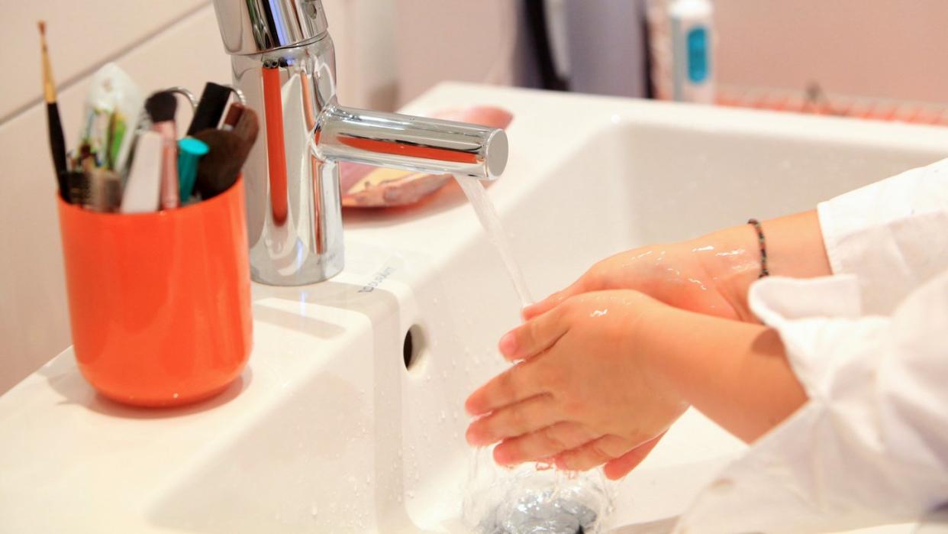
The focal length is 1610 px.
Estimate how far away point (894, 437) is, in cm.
69.3
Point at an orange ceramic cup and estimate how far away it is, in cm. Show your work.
Location: (159, 298)
Edges: (159, 212), (159, 404)
Span in pixels = 404 - 212 = 192 px
True span ≈ 9.4 cm
Depth = focal length · true span / span in pixels = 1610 · 9.4 / 192 = 78.8 cm
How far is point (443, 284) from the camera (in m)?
0.99
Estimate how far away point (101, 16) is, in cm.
95.1
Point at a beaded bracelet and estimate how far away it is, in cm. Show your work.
Location: (762, 247)
Edges: (756, 219), (766, 275)
Span in pixels = √((766 - 756)² + (275 - 219)²) = 57 px
True span ≈ 3.4 cm
Depth = focal length · true span / span in pixels = 1610 · 3.4 / 57 = 96.0 cm
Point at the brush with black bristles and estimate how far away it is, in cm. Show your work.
Location: (54, 120)
Edges: (41, 21), (67, 201)
Span in pixels = √((67 - 41)² + (201 - 21)²) = 182 px
True span ≈ 8.7 cm
Depth = focal length · true span / span in pixels = 1610 · 8.7 / 182 = 77.0 cm
